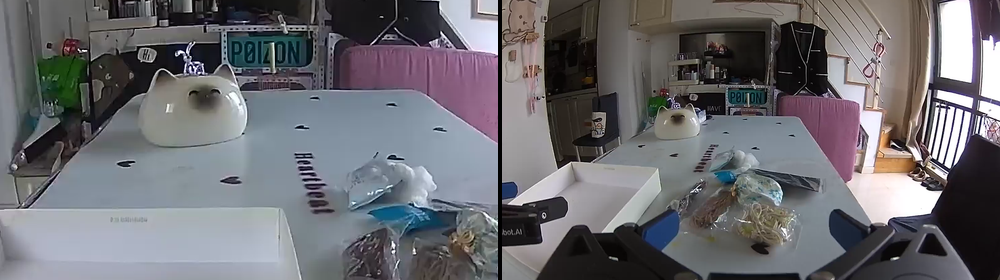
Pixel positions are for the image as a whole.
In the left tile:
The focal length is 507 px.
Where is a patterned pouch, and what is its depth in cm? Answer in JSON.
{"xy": [497, 237], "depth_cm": 39.1}
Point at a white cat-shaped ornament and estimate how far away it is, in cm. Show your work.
Pixel: (193, 115)
Edges: (138, 112), (246, 102)
Apparent size = √((246 - 138)² + (112 - 102)²) = 108 px
True size ≈ 17.4 cm
Depth = focal length × true size / apparent size = 507 × 17.4 / 108 = 81.7 cm
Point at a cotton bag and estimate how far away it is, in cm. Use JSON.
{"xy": [388, 179], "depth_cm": 54.8}
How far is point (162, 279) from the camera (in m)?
0.41
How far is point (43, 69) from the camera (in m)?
2.31
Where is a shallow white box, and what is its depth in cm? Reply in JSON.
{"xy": [145, 235], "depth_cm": 43.3}
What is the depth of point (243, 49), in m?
2.04
